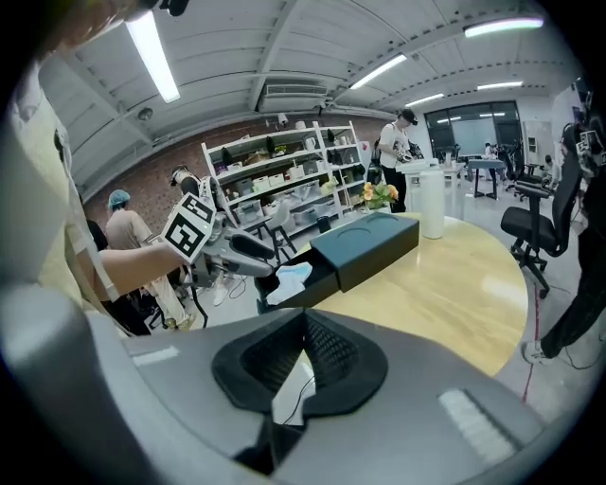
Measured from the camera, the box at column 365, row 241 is 0.29 m away.
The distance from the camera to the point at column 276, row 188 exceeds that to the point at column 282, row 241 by 0.76 m.
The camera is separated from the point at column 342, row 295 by 0.27 m.
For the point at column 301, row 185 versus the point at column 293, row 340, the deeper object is the point at column 301, row 185.
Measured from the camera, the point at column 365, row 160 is 2.99 m away.
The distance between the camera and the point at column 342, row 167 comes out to 2.74 m.
